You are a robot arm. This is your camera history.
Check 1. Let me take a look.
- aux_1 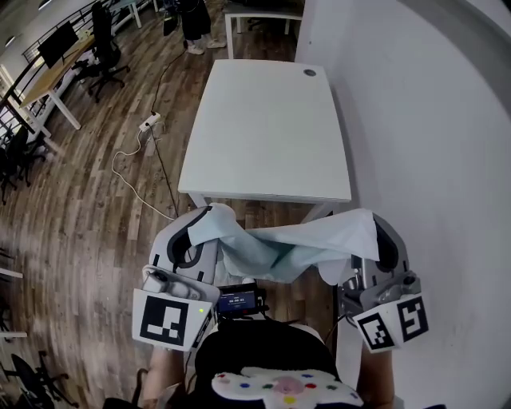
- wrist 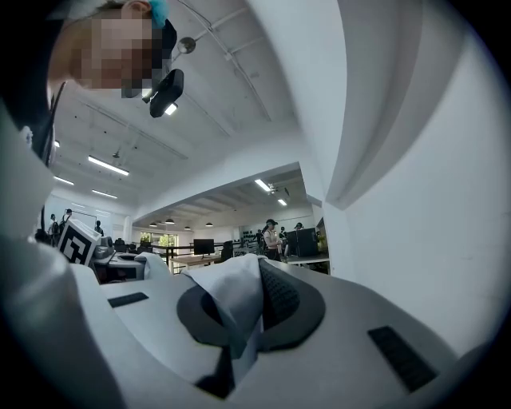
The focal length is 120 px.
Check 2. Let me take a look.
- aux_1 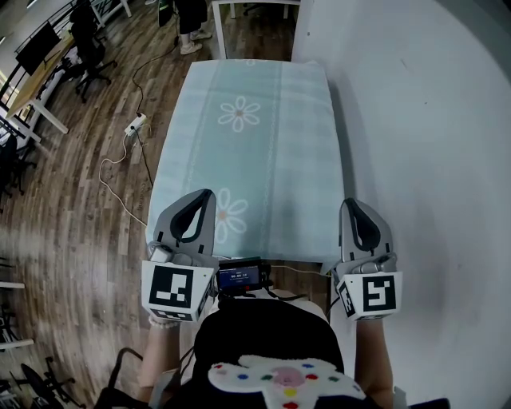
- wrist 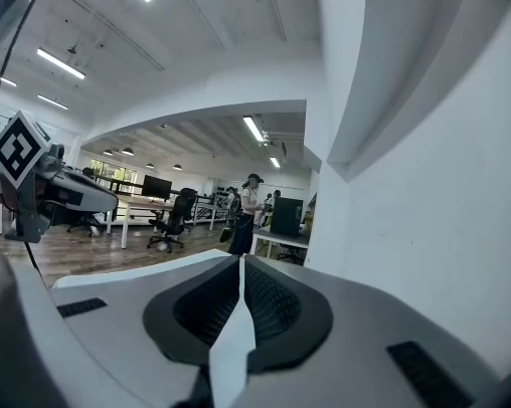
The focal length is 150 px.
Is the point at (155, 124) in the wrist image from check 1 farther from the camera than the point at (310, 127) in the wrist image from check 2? Yes
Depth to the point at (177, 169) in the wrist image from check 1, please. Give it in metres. 3.08
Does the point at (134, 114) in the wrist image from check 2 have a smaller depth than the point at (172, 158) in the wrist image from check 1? Yes
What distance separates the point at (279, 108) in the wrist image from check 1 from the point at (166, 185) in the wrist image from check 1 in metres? 3.66
